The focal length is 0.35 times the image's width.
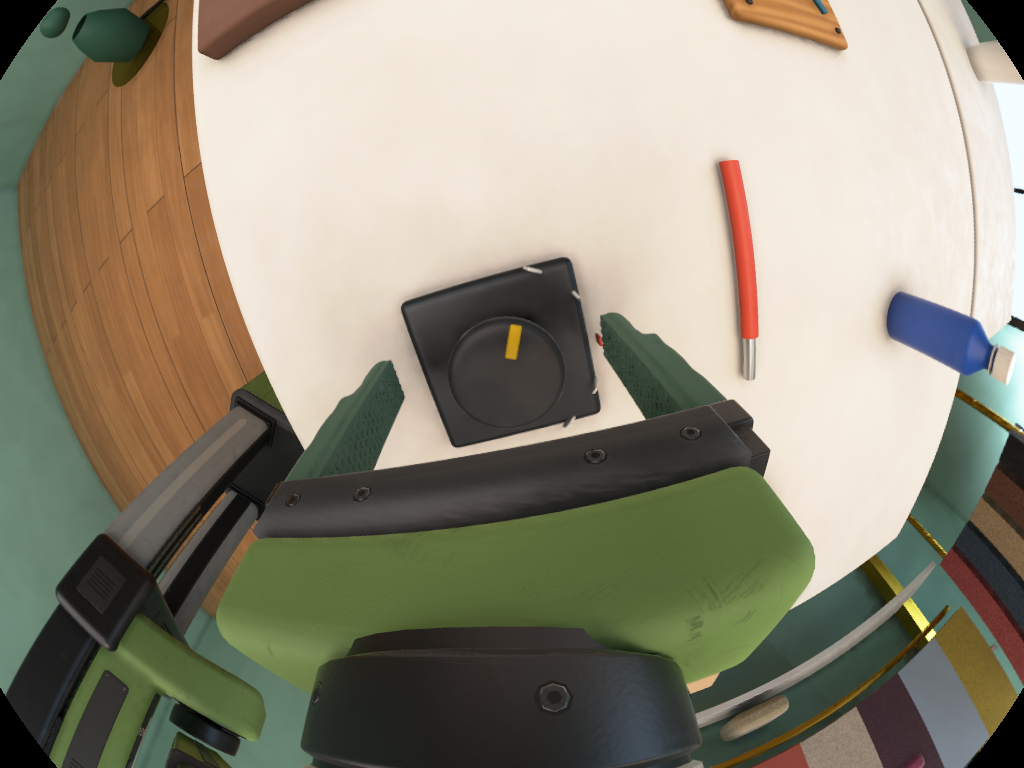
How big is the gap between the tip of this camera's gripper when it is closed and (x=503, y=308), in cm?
3.3

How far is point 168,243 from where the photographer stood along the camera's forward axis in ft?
2.63

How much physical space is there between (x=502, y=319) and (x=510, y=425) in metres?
0.06

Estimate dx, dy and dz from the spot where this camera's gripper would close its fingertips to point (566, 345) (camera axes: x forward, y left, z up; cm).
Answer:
(2.5, -4.0, 0.9)

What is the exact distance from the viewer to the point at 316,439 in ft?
0.40

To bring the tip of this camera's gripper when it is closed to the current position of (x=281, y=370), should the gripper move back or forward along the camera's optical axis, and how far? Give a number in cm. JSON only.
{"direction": "forward", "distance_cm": 3.5}

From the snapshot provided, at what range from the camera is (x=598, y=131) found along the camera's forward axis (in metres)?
0.17

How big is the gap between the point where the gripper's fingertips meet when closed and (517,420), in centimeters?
3.8

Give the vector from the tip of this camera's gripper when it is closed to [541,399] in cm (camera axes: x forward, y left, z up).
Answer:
(0.9, -2.3, -2.2)

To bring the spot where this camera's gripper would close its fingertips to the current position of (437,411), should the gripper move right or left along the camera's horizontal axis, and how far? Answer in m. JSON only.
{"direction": "left", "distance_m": 0.042}

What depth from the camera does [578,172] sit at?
0.18m

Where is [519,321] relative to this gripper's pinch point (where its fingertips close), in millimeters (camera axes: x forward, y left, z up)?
(-6, -11, 18)

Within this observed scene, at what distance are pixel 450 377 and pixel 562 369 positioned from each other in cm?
6.0

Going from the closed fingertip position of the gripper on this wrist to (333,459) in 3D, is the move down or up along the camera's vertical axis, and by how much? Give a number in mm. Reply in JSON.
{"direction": "down", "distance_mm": 40}

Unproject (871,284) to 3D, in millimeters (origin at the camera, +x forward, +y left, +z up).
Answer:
(201, -329, 91)

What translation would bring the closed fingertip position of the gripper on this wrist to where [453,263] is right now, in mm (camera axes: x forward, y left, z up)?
(14, 27, 56)

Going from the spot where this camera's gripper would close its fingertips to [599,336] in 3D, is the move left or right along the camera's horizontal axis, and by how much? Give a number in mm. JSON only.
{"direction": "right", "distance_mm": 58}

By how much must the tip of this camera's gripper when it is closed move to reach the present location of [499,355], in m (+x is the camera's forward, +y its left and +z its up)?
(-0.001, -0.001, 0.001)

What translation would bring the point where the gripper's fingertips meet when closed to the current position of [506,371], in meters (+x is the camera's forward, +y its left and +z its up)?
(0.003, -0.005, -0.007)

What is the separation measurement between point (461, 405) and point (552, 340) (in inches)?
2.38
